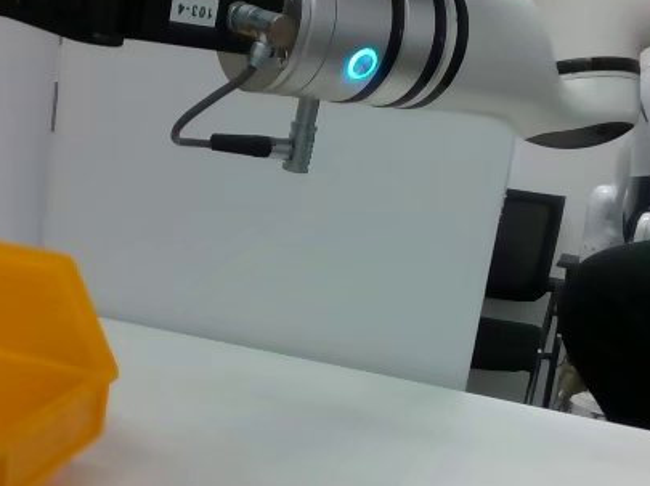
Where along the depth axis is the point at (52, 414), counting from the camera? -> About 45.9 cm.
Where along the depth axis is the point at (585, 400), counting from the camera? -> About 219.6 cm.
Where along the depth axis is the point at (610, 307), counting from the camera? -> About 125.3 cm.
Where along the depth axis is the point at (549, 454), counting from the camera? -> About 70.1 cm.
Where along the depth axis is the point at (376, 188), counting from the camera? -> About 83.0 cm.
